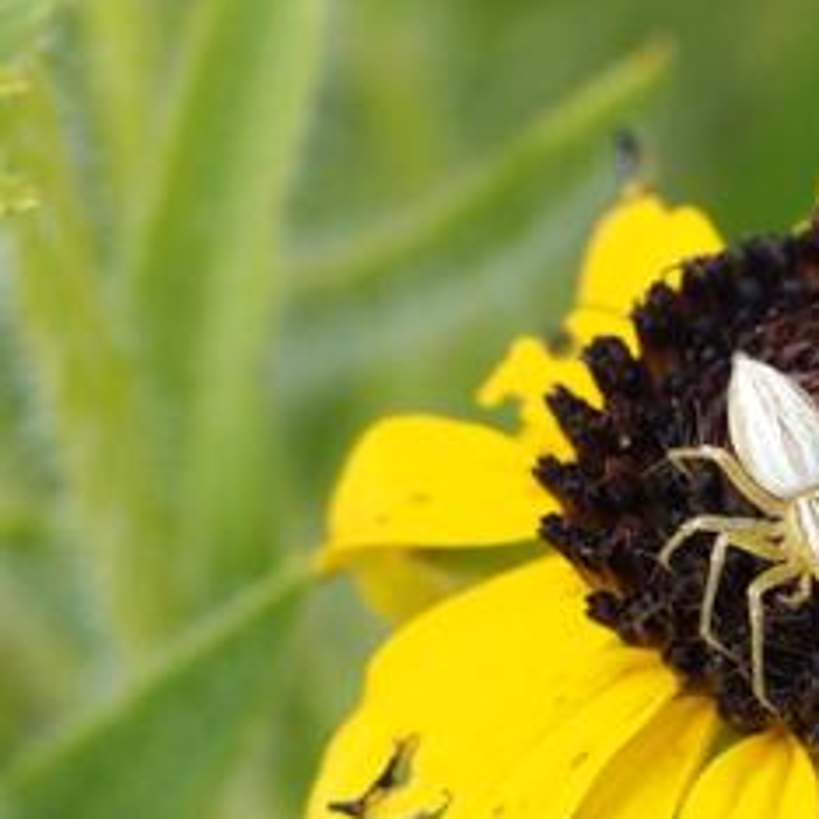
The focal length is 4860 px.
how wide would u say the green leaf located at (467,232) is 6mm
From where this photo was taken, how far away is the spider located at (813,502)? 137mm
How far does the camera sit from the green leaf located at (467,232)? 181mm
